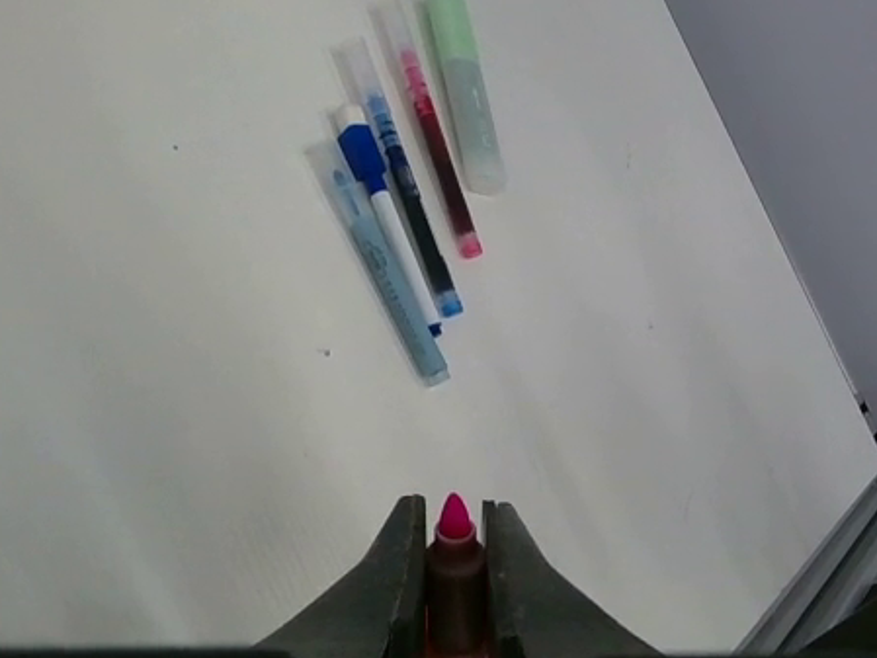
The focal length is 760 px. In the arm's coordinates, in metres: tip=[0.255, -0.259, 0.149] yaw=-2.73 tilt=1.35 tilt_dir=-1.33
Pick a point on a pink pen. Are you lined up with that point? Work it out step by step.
Pink pen: pixel (456, 590)
Where the gripper would land if lowered vertically: (202, 620)
Offset right in the image ≈ -0.014 m, ignoring height (the point only appears right of the landing spot because of the viewpoint)
Offset up in the image ≈ -0.018 m, ignoring height (the point only appears above the landing spot because of the viewpoint)
Image right, in the arm's axes = (cos(yaw), sin(yaw)) = (cos(-2.73), sin(-2.73)) = (-0.916, -0.400)
Image up, in the arm's axes = (-sin(yaw), cos(yaw)) = (0.400, -0.916)
Move = offset right * image right + offset up * image up = -0.014 * (-0.916, -0.400) + (-0.018) * (0.400, -0.916) = (0.006, 0.022) m
Target = tip + move = (0.255, -0.259) + (0.006, 0.022) = (0.261, -0.237) m
Length of the move = sqrt(0.006^2 + 0.022^2) = 0.023 m
Lined up (within 0.02 m)? 0.023 >= 0.02, so no
